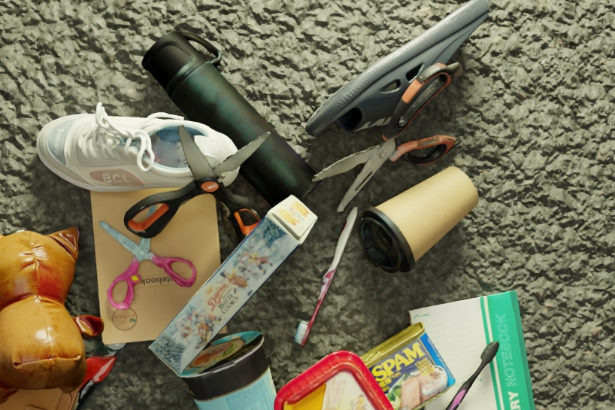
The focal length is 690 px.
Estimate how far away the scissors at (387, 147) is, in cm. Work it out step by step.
Opposite edges: (318, 181), (439, 63)
Actual span across the view ≈ 20.0 cm
Span in pixels = √((439 − 318)² + (181 − 63)²) = 169 px
Distance = focal length × actual span ÷ span in pixels = 690 × 20.0 ÷ 169 = 81.7 cm
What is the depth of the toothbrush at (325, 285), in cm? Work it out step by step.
Opposite edges: (355, 206), (297, 344)
Actual span across the view ≈ 18.7 cm
Span in pixels = √((355 − 297)² + (344 − 206)²) = 150 px
Distance = focal length × actual span ÷ span in pixels = 690 × 18.7 ÷ 150 = 86.0 cm
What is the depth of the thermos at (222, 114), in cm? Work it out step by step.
Opposite edges: (163, 35), (300, 198)
Actual span across the view ≈ 25.3 cm
Span in pixels = √((300 − 163)² + (198 − 35)²) = 213 px
Distance = focal length × actual span ÷ span in pixels = 690 × 25.3 ÷ 213 = 82.0 cm
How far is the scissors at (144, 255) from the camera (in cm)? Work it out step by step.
Opposite edges: (99, 221), (194, 282)
Actual span across the view ≈ 13.4 cm
Span in pixels = √((194 − 99)² + (282 − 221)²) = 113 px
Distance = focal length × actual span ÷ span in pixels = 690 × 13.4 ÷ 113 = 81.8 cm
